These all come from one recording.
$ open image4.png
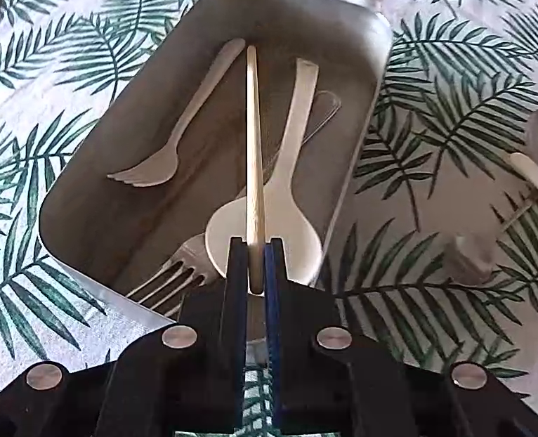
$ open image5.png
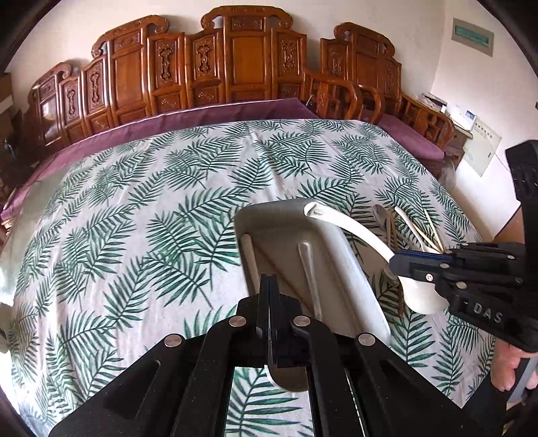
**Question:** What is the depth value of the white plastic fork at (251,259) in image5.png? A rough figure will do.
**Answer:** 254mm

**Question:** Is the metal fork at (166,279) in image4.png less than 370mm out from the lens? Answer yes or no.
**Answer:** yes

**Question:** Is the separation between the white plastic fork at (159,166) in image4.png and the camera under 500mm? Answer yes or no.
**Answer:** yes

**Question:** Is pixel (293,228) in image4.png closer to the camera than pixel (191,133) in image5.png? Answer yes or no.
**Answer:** yes

